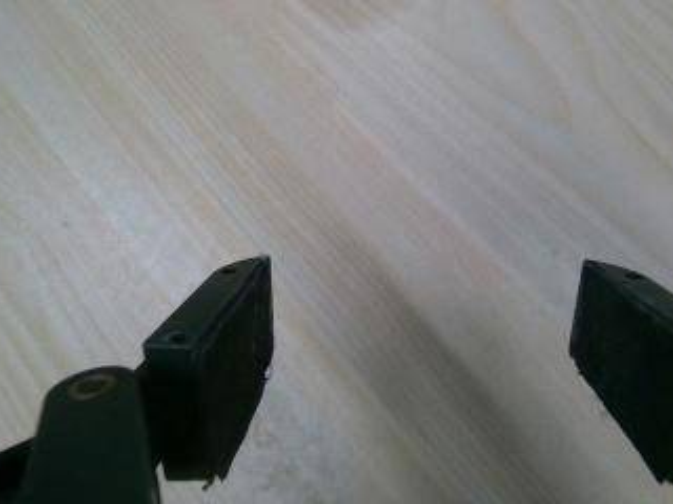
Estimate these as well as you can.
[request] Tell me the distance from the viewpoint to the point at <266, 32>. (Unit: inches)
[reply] 6.2 in.
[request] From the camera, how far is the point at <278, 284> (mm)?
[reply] 143 mm.
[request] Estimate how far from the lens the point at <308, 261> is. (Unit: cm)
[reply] 14.3 cm.
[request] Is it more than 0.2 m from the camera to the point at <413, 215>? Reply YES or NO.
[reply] NO.
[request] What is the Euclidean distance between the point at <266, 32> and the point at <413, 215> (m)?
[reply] 0.081 m.
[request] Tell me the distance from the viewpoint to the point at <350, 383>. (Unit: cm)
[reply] 13.5 cm.
